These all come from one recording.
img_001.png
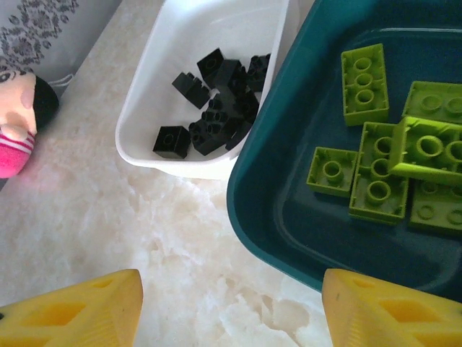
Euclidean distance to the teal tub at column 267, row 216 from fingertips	14.5cm
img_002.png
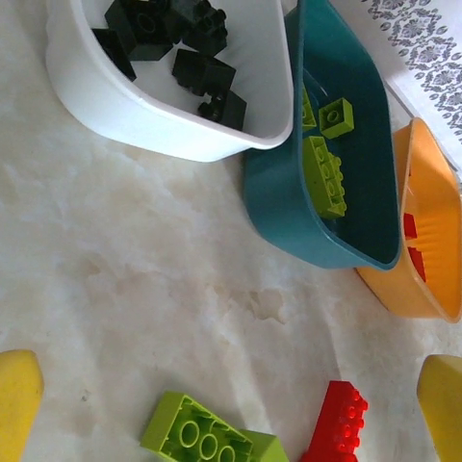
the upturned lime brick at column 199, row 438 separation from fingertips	14.1cm
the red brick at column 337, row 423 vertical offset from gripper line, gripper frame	Down 20.0cm
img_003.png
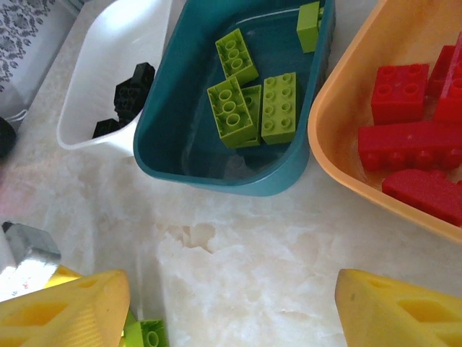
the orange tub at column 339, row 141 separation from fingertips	17.1cm
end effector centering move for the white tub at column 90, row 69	Left 20.3cm, up 3.5cm
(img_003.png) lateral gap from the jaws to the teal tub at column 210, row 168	Left 2.1cm
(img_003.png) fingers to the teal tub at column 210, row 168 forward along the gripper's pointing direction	20.0cm
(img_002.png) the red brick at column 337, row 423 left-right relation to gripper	Right
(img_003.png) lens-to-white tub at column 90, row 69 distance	40.8cm
